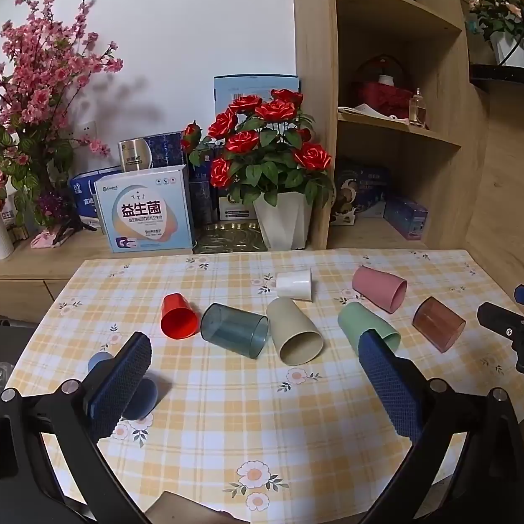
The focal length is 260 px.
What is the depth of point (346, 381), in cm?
34.2
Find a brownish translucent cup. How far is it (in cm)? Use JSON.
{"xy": [439, 324], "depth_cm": 35.3}
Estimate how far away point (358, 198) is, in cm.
88.0
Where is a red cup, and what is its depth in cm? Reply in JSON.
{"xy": [179, 317], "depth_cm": 44.2}
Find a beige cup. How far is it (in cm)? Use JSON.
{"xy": [295, 331], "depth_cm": 35.1}
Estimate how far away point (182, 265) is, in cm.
62.3
